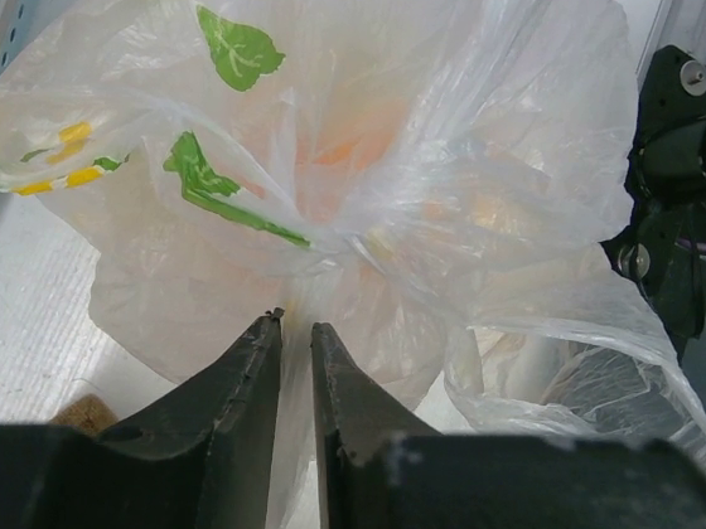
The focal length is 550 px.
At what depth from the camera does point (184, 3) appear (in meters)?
0.182

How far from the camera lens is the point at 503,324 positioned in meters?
0.180

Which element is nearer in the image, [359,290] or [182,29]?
[359,290]

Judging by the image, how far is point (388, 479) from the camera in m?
0.032

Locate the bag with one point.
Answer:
(349,150)

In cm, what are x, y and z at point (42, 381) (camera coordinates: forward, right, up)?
(31.6, -18.8, -7.1)

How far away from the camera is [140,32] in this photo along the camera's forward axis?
7.09 inches

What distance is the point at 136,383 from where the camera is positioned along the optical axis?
33.2 cm

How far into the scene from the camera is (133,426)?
7.6 centimetres

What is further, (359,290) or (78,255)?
(78,255)

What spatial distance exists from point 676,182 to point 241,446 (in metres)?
0.433

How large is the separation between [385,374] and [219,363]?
0.074 meters

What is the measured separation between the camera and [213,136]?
150 millimetres

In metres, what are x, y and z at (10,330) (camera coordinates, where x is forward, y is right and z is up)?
(0.311, -0.205, -0.040)

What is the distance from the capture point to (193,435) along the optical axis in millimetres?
71

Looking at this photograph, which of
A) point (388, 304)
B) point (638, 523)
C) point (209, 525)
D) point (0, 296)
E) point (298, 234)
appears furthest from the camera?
point (0, 296)

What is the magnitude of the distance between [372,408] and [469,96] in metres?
0.104

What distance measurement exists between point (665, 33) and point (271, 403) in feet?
1.634
